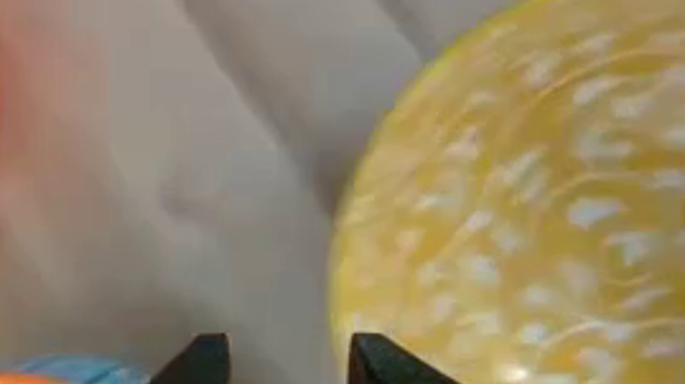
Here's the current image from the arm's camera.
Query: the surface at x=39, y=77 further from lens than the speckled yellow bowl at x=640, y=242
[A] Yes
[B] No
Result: [A] Yes
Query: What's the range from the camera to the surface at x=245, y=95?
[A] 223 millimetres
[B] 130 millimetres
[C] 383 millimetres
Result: [A] 223 millimetres
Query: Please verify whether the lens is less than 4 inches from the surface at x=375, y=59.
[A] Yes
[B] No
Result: [B] No
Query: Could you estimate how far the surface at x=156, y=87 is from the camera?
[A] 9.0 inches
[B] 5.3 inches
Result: [A] 9.0 inches
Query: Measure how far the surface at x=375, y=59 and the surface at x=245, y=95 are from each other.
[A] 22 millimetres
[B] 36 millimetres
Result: [B] 36 millimetres
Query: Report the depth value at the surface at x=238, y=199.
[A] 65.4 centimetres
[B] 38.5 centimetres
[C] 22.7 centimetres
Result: [C] 22.7 centimetres
